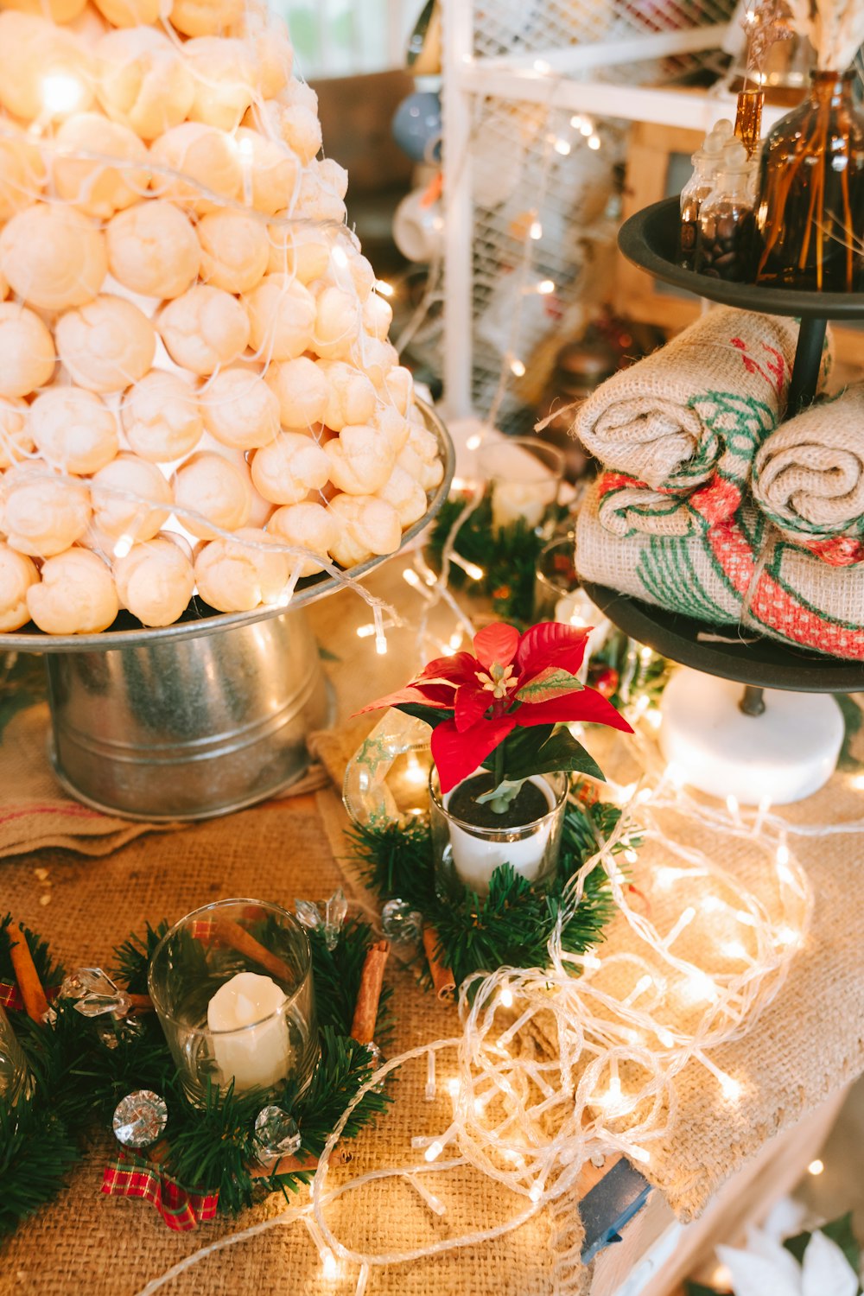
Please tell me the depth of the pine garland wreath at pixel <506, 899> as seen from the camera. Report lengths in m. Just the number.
0.742
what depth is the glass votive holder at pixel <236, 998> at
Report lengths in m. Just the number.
0.670
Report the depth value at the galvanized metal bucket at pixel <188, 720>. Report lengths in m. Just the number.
0.821
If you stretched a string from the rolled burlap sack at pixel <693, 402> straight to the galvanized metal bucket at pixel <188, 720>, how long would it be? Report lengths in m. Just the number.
0.343
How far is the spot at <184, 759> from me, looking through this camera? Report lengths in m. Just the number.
0.838
